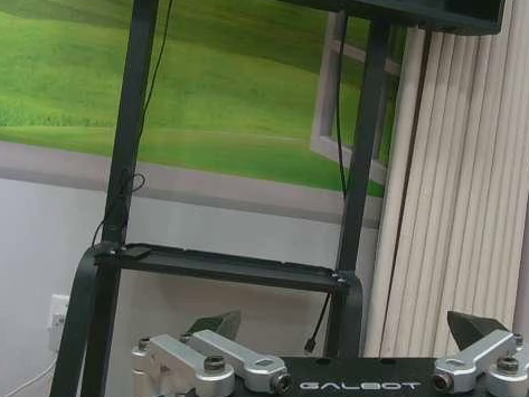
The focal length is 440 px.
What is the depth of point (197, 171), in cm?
108.1
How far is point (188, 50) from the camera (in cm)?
106.0
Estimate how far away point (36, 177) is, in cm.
101.1
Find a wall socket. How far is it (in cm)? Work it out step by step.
Position in the image: (58, 300)
Opposite edges: (51, 349), (60, 295)
Apparent size = √((60 - 51)² + (349 - 295)²) = 55 px
Physical size ≈ 12.9 cm
Depth = focal length · physical size / apparent size = 440 · 12.9 / 55 = 103.2 cm
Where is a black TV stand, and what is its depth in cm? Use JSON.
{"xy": [86, 328], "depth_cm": 80.6}
